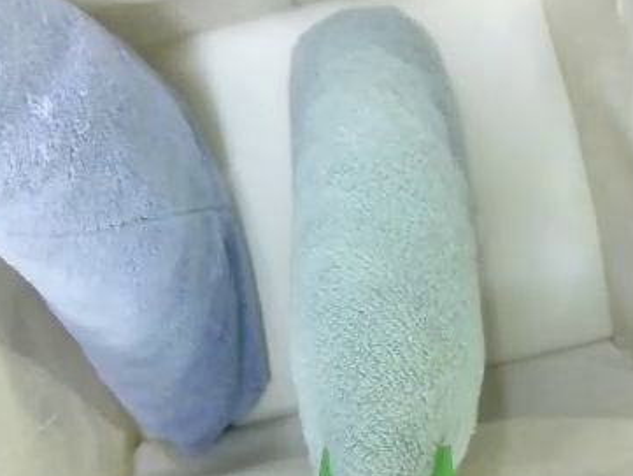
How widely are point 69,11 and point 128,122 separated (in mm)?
44

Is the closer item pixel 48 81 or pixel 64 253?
pixel 48 81

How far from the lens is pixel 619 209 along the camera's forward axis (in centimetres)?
25.8

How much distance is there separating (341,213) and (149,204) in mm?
76

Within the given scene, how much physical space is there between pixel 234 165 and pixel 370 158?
12.7 cm

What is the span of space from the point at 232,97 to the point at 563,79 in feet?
0.525

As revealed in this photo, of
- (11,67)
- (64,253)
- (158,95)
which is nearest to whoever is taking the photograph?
(11,67)

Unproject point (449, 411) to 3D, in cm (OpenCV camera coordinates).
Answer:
(3.0, 4.0, 14.0)

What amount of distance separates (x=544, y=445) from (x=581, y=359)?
84 mm

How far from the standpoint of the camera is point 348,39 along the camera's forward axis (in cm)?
23.6

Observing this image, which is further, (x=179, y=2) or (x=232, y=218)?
(x=232, y=218)

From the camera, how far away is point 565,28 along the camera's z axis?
26.6 centimetres

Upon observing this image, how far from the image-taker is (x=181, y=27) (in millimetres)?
283

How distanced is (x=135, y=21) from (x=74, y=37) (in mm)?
77

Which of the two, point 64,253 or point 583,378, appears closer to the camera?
point 64,253

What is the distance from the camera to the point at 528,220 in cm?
29.5

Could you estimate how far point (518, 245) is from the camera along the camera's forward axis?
0.296m

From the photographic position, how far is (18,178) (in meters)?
0.168

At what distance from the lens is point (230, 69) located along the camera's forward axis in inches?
11.92

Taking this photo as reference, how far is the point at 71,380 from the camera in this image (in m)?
0.273

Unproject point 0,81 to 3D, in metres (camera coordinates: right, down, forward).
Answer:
(-0.085, -0.044, 0.154)

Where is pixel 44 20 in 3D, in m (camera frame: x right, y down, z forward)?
(-0.083, -0.068, 0.176)

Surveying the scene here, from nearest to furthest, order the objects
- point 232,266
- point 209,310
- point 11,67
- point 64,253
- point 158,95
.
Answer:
1. point 11,67
2. point 64,253
3. point 158,95
4. point 209,310
5. point 232,266
